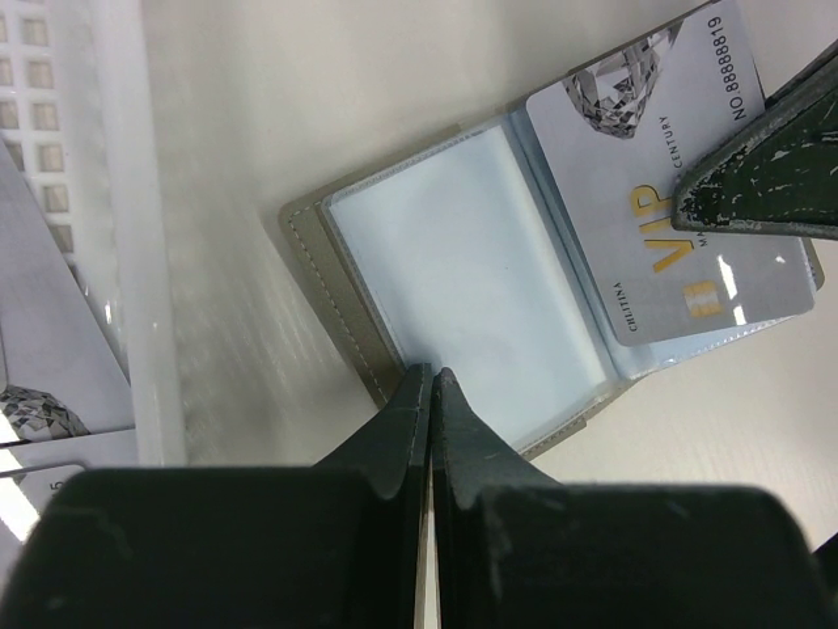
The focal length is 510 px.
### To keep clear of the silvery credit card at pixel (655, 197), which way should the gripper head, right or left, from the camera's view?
left

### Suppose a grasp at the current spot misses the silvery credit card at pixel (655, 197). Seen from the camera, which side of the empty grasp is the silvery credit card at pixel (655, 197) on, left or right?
right

